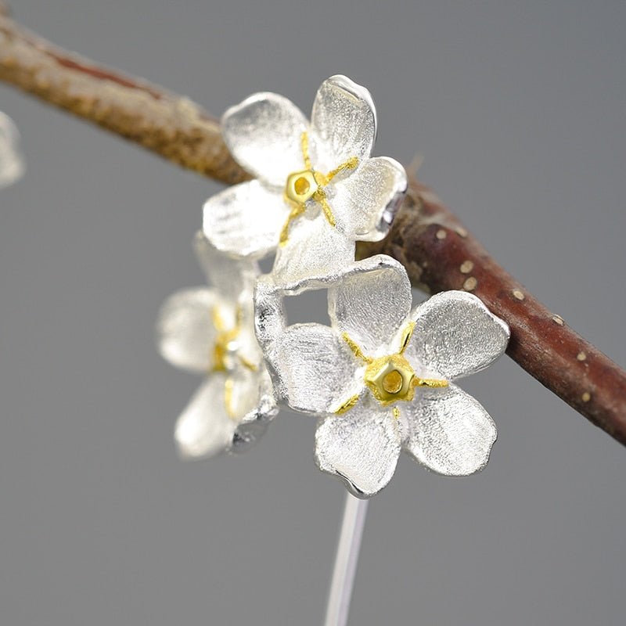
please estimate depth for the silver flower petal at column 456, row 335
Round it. 3 in
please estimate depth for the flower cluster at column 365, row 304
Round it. 3 in
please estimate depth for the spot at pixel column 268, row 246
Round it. 3 in
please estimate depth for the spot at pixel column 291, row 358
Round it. 3 in
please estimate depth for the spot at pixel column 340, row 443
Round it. 3 in
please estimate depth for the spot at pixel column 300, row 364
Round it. 3 in
